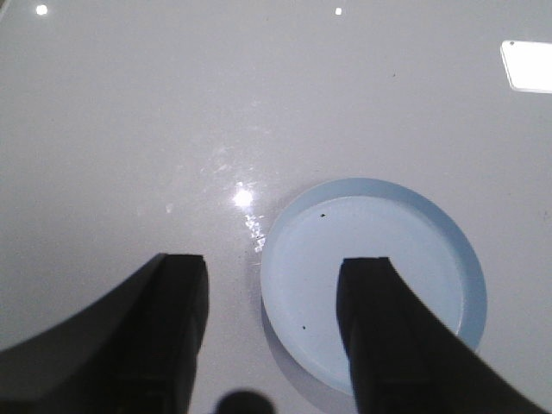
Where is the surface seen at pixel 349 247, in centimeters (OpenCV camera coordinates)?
(6.6, 5.4, 38.2)

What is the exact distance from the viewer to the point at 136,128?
436 mm

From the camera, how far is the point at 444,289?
36.8 cm

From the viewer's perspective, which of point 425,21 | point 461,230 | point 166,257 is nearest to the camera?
point 166,257

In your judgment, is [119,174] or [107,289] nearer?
[107,289]

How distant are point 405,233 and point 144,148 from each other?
26.6 centimetres

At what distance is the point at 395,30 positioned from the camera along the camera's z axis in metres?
0.53

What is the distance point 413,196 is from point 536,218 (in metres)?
0.12

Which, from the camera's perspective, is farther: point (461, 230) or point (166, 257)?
point (461, 230)

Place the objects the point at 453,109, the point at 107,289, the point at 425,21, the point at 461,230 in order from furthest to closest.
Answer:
1. the point at 425,21
2. the point at 453,109
3. the point at 461,230
4. the point at 107,289

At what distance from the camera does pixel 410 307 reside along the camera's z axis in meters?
0.09

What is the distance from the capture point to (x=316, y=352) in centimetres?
33.5

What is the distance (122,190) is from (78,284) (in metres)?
0.09

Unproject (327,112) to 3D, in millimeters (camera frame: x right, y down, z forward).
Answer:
(55, -81, 457)

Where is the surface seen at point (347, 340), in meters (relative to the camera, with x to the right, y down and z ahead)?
(0.017, 0.037, 0.105)

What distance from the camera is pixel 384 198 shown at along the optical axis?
0.41 metres

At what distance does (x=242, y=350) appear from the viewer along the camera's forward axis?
0.34m

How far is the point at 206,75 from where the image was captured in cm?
47.6

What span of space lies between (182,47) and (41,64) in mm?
155

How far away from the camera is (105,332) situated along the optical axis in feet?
0.25

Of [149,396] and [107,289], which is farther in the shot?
[107,289]

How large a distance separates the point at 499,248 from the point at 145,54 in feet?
1.39

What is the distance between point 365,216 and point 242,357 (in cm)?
16.7
